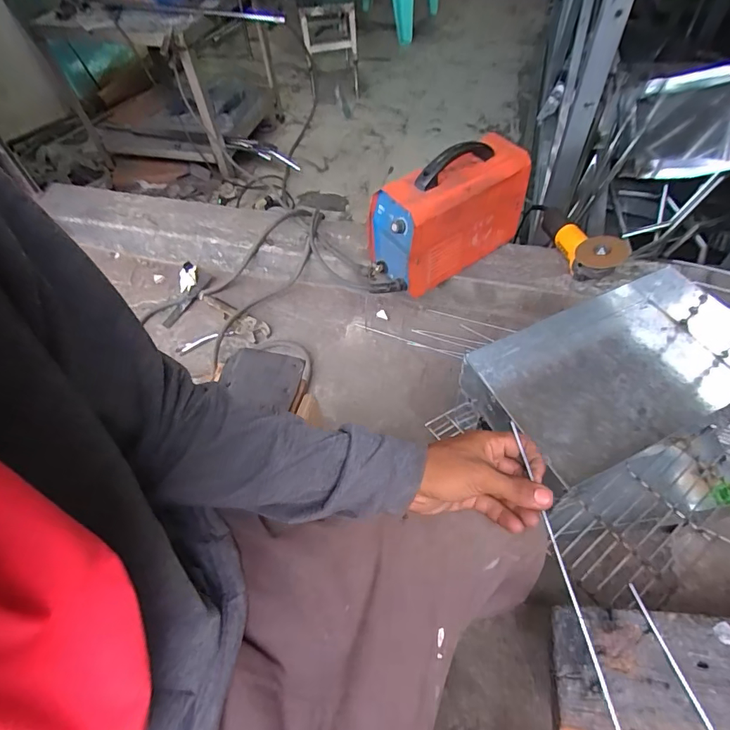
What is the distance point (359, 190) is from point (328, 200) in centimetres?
14.2

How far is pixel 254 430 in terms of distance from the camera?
0.357 metres

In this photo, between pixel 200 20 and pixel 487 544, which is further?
pixel 200 20

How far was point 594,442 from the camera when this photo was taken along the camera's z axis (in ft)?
1.844

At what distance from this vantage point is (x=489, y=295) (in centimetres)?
102.2

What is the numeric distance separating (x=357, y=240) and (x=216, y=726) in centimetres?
99.2

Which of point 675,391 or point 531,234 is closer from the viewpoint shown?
point 675,391

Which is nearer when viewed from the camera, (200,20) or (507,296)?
(507,296)

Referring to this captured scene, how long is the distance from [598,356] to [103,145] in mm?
2268

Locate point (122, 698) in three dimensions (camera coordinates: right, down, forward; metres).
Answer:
(-0.114, 0.158, 0.200)

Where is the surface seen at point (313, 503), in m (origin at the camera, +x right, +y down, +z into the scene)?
(-0.045, 0.125, 0.383)

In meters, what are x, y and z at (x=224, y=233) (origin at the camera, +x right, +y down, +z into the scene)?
(-0.354, -0.329, 1.152)

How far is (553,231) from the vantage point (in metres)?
1.075

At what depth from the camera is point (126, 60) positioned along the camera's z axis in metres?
2.265

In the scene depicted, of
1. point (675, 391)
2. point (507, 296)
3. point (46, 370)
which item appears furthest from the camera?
point (507, 296)

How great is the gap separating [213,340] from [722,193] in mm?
1651

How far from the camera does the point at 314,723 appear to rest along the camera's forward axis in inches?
13.71

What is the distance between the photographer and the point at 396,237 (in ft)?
2.995

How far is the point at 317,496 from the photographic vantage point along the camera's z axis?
0.380 metres

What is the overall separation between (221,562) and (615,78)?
176.0cm

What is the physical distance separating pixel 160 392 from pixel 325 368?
2.320ft

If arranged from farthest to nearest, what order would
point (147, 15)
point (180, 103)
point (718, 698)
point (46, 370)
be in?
1. point (180, 103)
2. point (147, 15)
3. point (718, 698)
4. point (46, 370)

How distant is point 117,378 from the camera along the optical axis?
27.7cm
